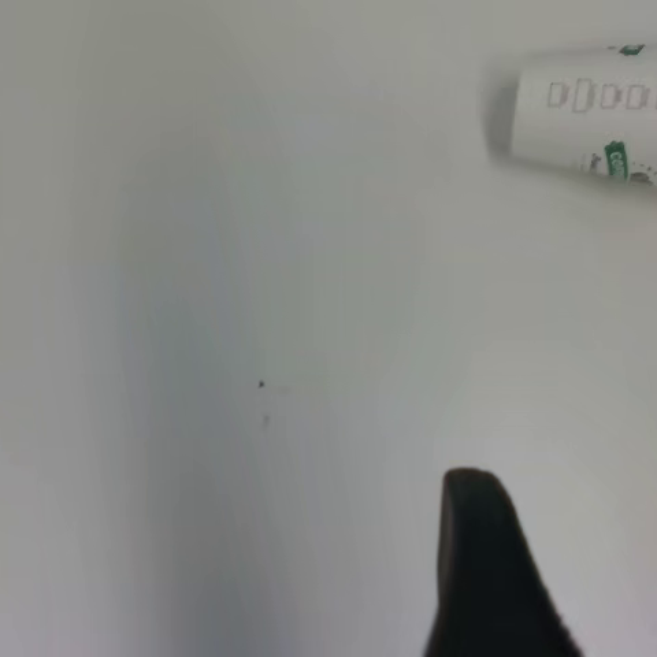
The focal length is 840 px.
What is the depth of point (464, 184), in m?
0.528
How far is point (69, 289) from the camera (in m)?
0.537
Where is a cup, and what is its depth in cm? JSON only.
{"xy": [617, 121], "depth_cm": 45.6}
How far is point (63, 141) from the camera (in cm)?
56.0
